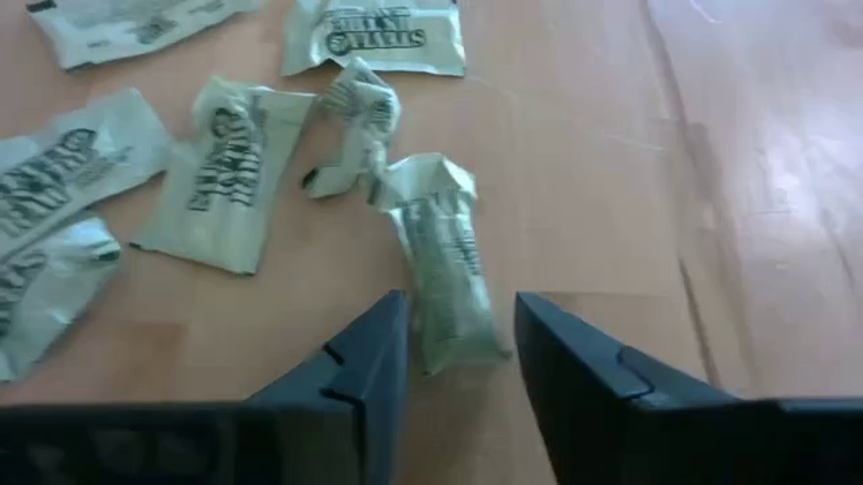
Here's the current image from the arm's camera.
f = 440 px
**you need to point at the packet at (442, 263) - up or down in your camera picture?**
Up

